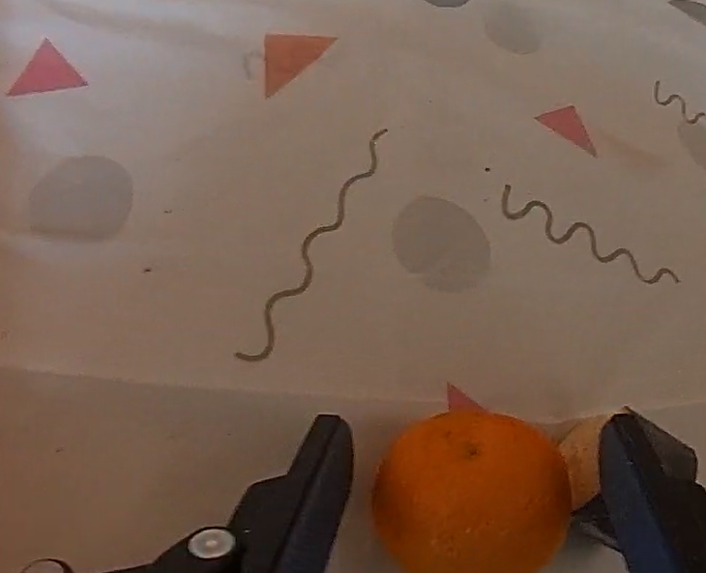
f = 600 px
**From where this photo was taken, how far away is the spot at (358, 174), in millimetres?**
Around 174 mm.

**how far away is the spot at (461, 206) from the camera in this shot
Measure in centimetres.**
Around 17.8 cm.

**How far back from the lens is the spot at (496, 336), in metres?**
Around 0.158 m.

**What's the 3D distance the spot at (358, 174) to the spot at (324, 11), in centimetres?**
Around 7.6 cm.

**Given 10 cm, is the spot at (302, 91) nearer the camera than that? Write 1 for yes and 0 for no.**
0

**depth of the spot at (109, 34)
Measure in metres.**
Around 0.177 m.

